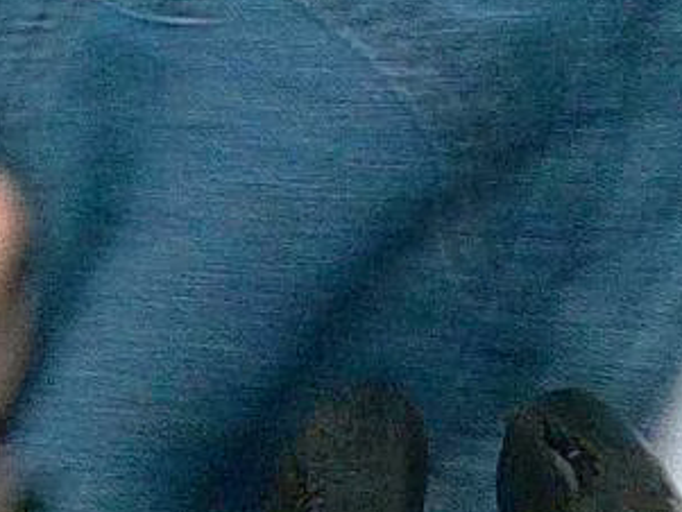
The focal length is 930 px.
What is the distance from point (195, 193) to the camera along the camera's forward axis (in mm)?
119

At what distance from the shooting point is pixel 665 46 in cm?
13.3

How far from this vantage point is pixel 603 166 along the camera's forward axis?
12.9 cm

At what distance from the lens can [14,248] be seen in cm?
13.3

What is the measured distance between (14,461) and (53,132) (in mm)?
50

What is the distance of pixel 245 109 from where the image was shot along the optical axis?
0.403 feet

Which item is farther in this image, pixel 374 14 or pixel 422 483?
pixel 374 14

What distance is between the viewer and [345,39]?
123 millimetres

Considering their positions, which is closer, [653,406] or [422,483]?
[422,483]

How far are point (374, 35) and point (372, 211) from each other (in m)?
0.02

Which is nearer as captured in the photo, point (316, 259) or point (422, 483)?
point (422, 483)

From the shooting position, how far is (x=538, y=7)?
0.13m

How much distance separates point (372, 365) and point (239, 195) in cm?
2.7

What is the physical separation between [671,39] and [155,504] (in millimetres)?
96

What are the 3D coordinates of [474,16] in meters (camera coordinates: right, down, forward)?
(0.018, -0.031, 0.125)

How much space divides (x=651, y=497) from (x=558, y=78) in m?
0.07

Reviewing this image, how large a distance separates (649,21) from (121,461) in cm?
9.4

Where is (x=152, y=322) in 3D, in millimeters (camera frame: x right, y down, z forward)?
(-23, 8, 113)

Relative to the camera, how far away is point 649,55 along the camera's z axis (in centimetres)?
13.2

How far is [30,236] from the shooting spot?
0.14 m

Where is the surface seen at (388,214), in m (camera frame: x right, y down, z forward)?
(0.006, -0.005, 0.117)
